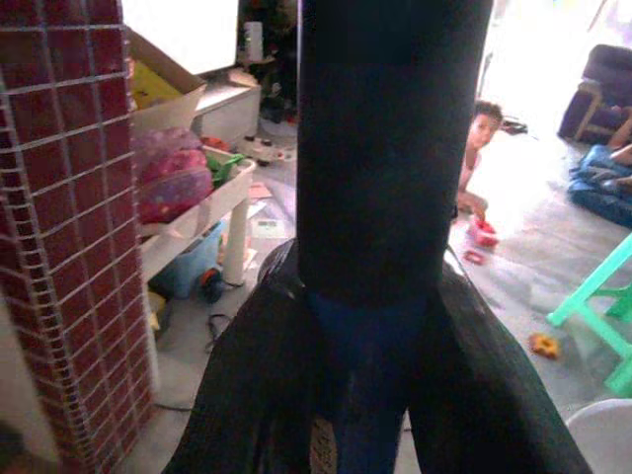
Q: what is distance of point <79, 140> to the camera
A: 43.2 centimetres
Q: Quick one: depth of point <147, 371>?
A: 76.8 centimetres
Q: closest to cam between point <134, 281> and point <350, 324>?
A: point <350, 324>
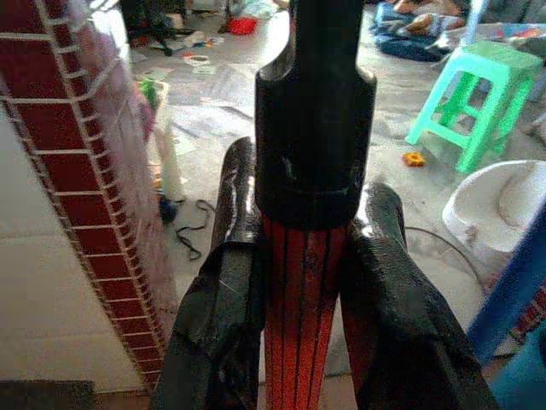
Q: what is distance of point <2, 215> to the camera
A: 37.2 centimetres
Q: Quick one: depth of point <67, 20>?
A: 26.3 centimetres
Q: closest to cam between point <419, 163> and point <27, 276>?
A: point <27, 276>
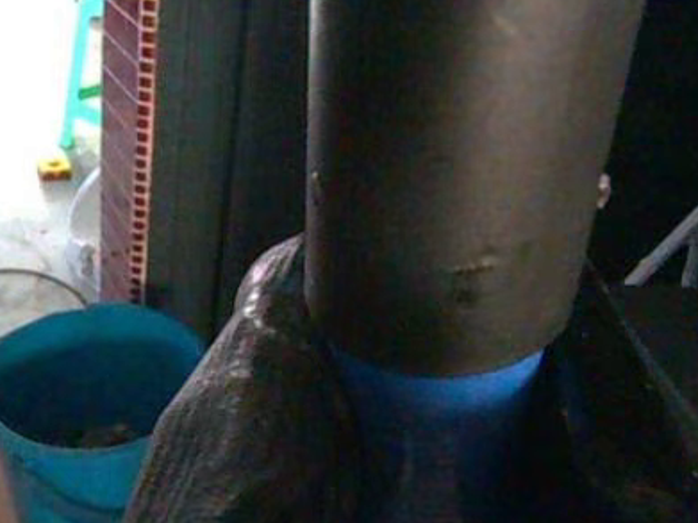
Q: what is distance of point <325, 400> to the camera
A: 6.5 centimetres
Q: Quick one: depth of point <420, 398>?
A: 6.6 centimetres
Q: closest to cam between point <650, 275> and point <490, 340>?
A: point <490, 340>
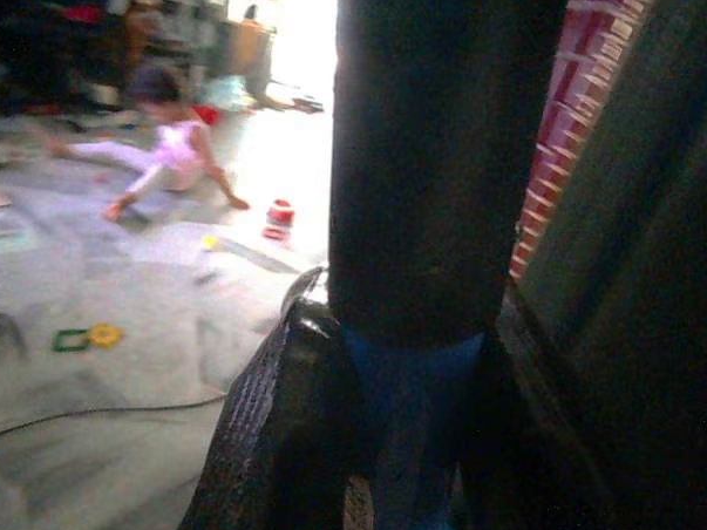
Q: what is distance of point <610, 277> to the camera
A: 58.1 centimetres
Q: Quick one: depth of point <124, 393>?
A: 104.2 centimetres
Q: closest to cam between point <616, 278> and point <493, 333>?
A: point <493, 333>
